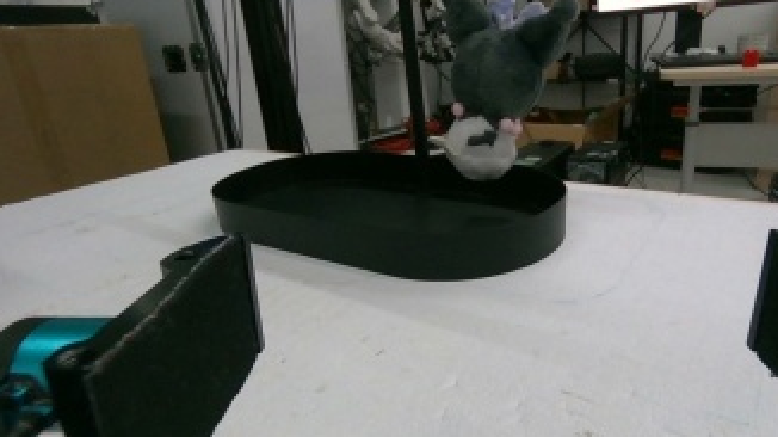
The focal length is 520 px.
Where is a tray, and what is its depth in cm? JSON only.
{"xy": [301, 225], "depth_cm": 33.6}
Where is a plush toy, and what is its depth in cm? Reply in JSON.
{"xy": [492, 77], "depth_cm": 35.0}
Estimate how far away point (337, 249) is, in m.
0.326
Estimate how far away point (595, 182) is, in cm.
175.3
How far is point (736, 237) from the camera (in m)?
0.326
